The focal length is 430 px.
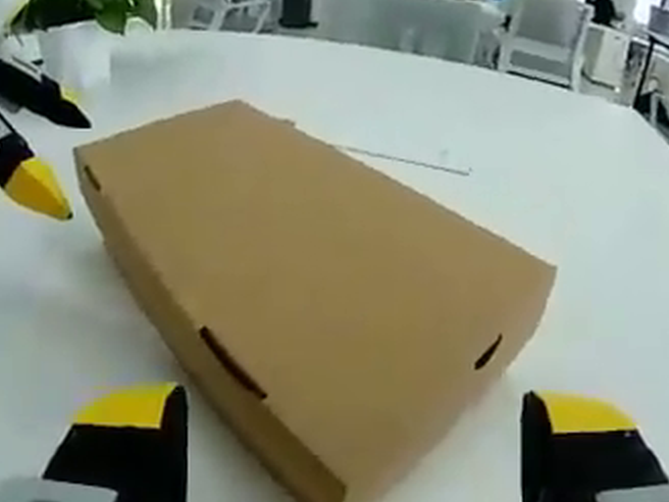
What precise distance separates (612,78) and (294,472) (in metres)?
5.784

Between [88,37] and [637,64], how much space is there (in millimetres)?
5499

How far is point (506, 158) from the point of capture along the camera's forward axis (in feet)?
1.760

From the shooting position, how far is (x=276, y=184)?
25.2 cm

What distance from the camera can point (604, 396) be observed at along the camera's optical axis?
0.245 metres

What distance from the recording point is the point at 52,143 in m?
0.485

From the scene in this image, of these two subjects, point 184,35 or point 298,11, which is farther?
point 298,11

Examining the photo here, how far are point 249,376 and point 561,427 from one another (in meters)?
0.102

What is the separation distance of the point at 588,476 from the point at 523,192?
0.444m

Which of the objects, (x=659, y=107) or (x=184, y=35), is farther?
(x=659, y=107)

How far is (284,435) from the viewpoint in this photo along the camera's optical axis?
0.139 meters

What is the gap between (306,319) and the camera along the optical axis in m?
0.170

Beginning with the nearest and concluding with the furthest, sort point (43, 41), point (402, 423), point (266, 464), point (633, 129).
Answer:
point (402, 423)
point (266, 464)
point (43, 41)
point (633, 129)

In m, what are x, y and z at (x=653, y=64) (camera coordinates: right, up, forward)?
(2.620, 1.439, 2.547)

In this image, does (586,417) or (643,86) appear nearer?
(586,417)

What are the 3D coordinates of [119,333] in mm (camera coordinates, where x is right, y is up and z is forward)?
(-147, -60, 267)

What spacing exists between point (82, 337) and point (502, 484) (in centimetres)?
28.0

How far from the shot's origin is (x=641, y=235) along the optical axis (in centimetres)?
40.7

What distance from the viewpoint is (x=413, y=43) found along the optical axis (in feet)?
3.915

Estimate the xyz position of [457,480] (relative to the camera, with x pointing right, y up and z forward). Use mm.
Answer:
(66, -128, 205)

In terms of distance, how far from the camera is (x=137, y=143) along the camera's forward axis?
287 millimetres

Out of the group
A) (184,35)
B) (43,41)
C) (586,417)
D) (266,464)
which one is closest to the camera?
(586,417)

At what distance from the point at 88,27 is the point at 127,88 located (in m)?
0.142
